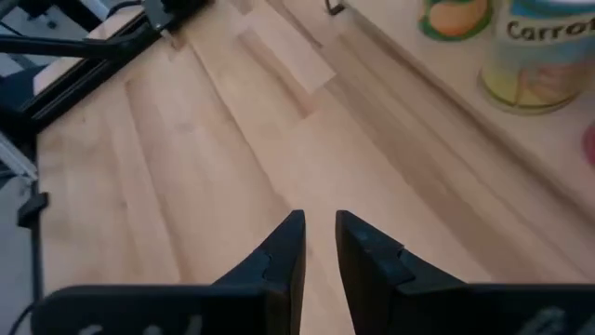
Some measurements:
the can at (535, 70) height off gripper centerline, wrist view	0.05 meters up
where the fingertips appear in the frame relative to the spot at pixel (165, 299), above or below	above
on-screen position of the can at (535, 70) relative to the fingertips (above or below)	above
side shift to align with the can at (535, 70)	0.14 meters to the right
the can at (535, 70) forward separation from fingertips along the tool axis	0.10 meters
